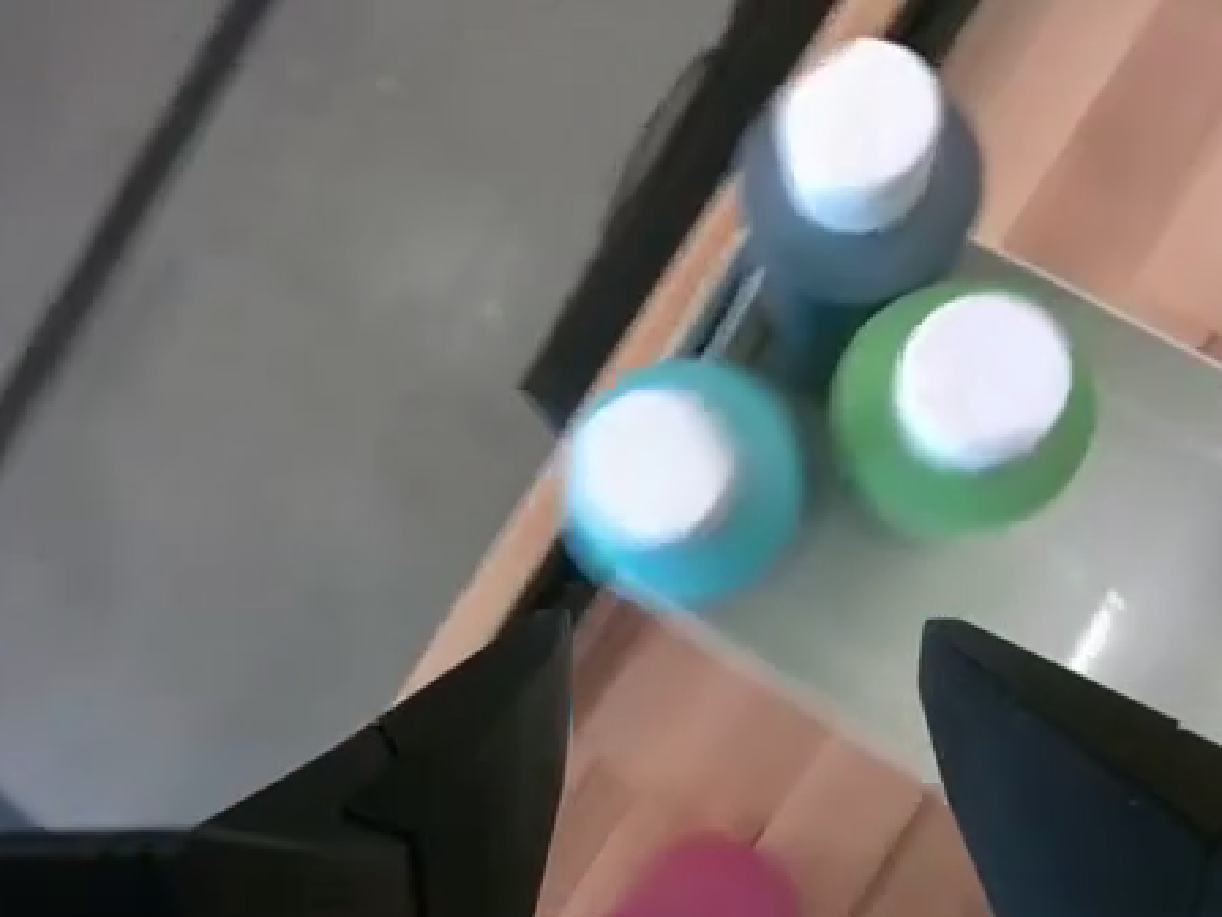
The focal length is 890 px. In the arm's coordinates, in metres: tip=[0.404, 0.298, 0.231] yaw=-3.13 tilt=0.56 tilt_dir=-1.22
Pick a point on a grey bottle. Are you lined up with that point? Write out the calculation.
Grey bottle: pixel (860, 178)
Going straight down, the gripper lands at: (822, 655)
Gap right in the image ≈ 0.017 m
Gap up in the image ≈ 0.081 m
Image right, in the arm's axes = (cos(yaw), sin(yaw)) = (cos(-3.13), sin(-3.13)) = (-1.000, -0.012)
Image up, in the arm's axes = (-sin(yaw), cos(yaw)) = (0.012, -1.000)
Move = gap right · image right + gap up · image up = 0.017 · (-1.000, -0.012) + 0.081 · (0.012, -1.000) = (-0.016, -0.081) m
New position = tip + move = (0.404, 0.298) + (-0.016, -0.081) = (0.388, 0.217) m
Length of the move = √((-0.016)² + (-0.081)²) = 0.083 m
Lined up (within 0.02 m)? 0.083 ≥ 0.02, so no
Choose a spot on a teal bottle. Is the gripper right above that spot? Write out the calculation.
Teal bottle: pixel (683, 487)
Going straight down, the gripper lands at: (822, 655)
Gap right in the image ≈ -0.016 m
Gap up in the image ≈ 0.028 m
Image right, in the arm's axes = (cos(yaw), sin(yaw)) = (cos(-3.13), sin(-3.13)) = (-1.000, -0.012)
Image up, in the arm's axes = (-sin(yaw), cos(yaw)) = (0.012, -1.000)
Move = gap right · image right + gap up · image up = -0.016 · (-1.000, -0.012) + 0.028 · (0.012, -1.000) = (0.016, -0.028) m
New position = tip + move = (0.404, 0.298) + (0.016, -0.028) = (0.420, 0.270) m
Length of the move = √(0.016² + (-0.028)²) = 0.032 m
Lined up (within 0.02 m)? 0.032 ≥ 0.02, so no
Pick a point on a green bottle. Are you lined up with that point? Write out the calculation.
Green bottle: pixel (961, 408)
Going straight down, the gripper lands at: (822, 655)
Gap right in the image ≈ 0.031 m
Gap up in the image ≈ 0.040 m
Image right, in the arm's axes = (cos(yaw), sin(yaw)) = (cos(-3.13), sin(-3.13)) = (-1.000, -0.012)
Image up, in the arm's axes = (-sin(yaw), cos(yaw)) = (0.012, -1.000)
Move = gap right · image right + gap up · image up = 0.031 · (-1.000, -0.012) + 0.040 · (0.012, -1.000) = (-0.031, -0.040) m
New position = tip + move = (0.404, 0.298) + (-0.031, -0.040) = (0.373, 0.258) m
Length of the move = √((-0.031)² + (-0.040)²) = 0.051 m
Lined up (within 0.02 m)? 0.051 ≥ 0.02, so no
